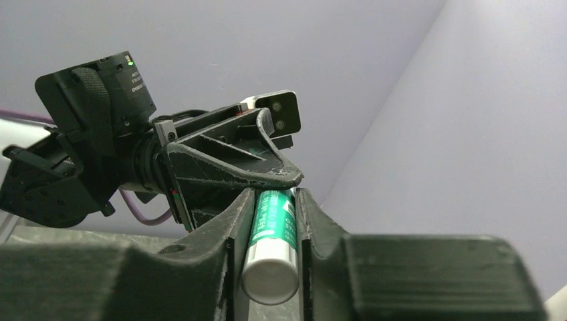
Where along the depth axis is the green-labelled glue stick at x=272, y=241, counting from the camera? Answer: Estimated at 10.3 cm.
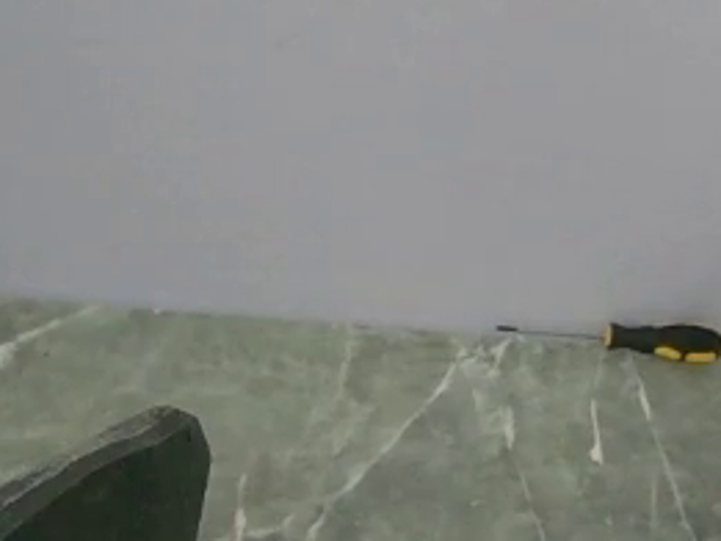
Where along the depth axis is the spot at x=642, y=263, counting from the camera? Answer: Estimated at 76.8 cm.
